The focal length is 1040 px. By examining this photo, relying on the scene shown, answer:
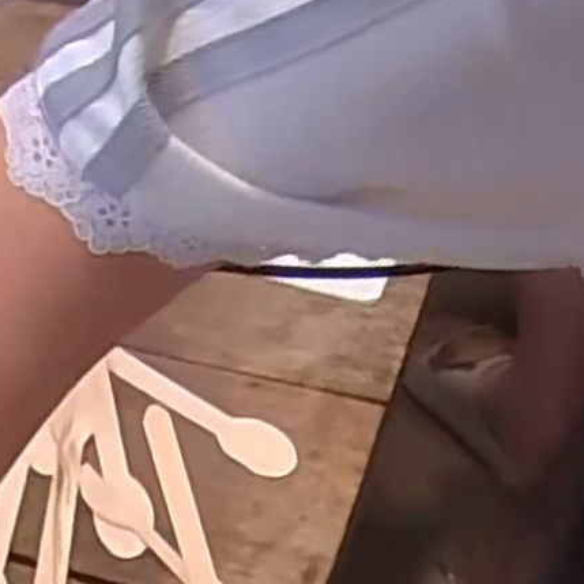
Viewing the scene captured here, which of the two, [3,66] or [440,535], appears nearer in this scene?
[3,66]

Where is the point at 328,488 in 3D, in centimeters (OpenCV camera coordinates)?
(1.9, 10.1, 53.1)

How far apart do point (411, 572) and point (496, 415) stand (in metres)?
0.16

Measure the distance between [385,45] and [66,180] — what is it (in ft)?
0.27

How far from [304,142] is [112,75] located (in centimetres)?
4.6

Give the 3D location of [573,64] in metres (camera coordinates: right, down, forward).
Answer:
(0.065, -0.052, 0.244)

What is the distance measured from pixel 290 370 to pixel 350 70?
1.194ft

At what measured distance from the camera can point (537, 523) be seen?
3.071ft

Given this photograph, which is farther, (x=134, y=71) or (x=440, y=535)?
(x=440, y=535)

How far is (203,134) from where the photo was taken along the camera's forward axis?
0.801 ft

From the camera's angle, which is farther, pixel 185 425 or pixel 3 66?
pixel 3 66

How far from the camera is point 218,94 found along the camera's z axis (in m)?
0.24

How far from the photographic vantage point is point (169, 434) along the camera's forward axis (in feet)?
1.84

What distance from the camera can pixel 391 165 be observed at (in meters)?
0.26

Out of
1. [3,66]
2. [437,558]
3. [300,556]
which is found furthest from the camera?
[437,558]

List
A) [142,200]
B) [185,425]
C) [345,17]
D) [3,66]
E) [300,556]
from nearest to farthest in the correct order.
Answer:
1. [345,17]
2. [142,200]
3. [300,556]
4. [185,425]
5. [3,66]

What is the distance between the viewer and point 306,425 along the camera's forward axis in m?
0.55

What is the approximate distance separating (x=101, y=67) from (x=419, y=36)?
0.07 m

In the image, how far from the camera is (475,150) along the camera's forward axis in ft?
0.85

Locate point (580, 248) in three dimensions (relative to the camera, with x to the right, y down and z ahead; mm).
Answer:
(86, -13, 310)

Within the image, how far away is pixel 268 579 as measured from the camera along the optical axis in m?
0.50

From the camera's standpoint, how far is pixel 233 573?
1.651ft

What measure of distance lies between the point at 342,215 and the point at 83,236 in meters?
0.07
